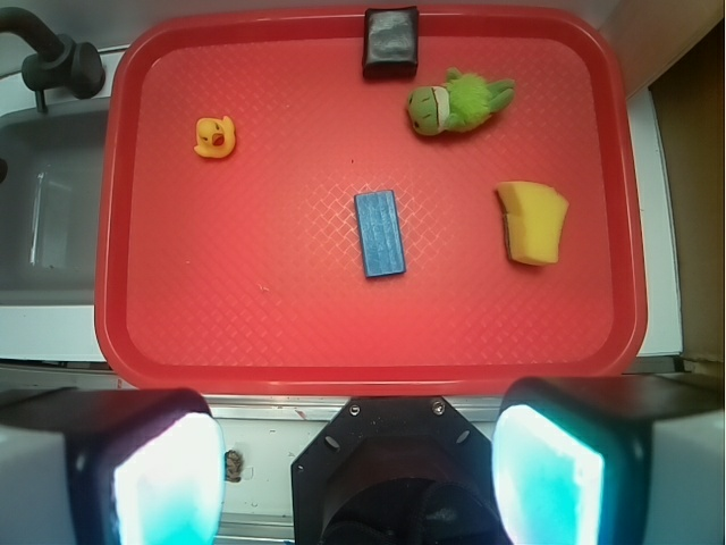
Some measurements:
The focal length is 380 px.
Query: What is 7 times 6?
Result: Seven times six is 42.
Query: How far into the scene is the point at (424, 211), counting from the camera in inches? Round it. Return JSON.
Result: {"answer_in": 11}
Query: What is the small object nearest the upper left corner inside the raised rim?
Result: A yellow rubber duck
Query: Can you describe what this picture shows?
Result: A robot gripper's camera looks down at a red tray holding a rubber duck, a green plush toy, a blue block, a black block and a yellow sponge, with a grey sink to the left.
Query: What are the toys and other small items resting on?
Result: A red plastic tray
